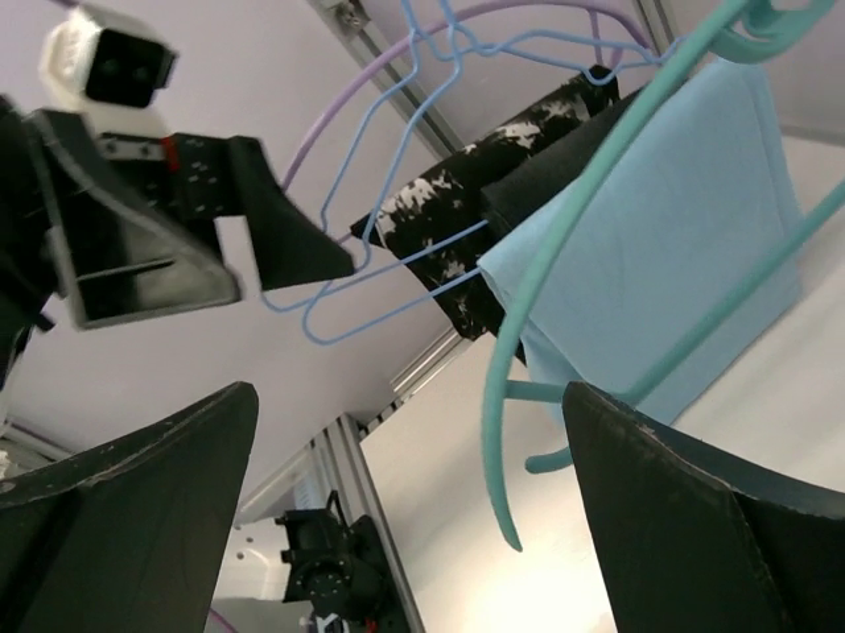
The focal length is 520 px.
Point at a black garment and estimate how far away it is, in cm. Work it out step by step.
Location: (511, 198)
Opposite edges: (487, 218), (630, 104)
Size in the image = √((630 - 487)² + (218 - 104)²) = 183 px
Physical size ≈ 15.1 cm
Distance = focal length × physical size / size in the image = 520 × 15.1 / 183 = 42.9 cm
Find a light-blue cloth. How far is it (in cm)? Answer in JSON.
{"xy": [696, 201], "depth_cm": 40.1}
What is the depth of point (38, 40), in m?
0.53
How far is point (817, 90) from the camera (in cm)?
59.1
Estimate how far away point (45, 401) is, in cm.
68.6
